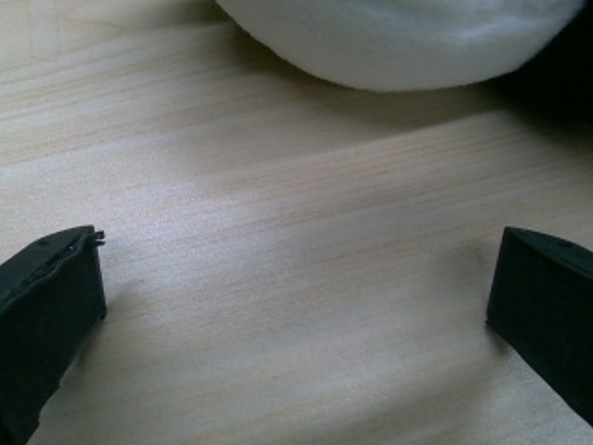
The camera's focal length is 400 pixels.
The estimated depth of point x=86, y=71 from the camera is 127 mm.
As the crow flies, point x=86, y=71 to point x=12, y=28 is 37 mm.
The range from the camera to point x=328, y=75 is 103 mm.
Given point x=423, y=216 and point x=267, y=427, the farther one from the lens is point x=423, y=216.
When point x=332, y=50 and point x=12, y=28 are compared by distance to the camera, the closer is point x=332, y=50.
In the real scene, point x=423, y=216 and point x=204, y=414 are separated by 75 mm, point to point.
From the viewpoint of this photo, point x=204, y=414 is 87 mm away.
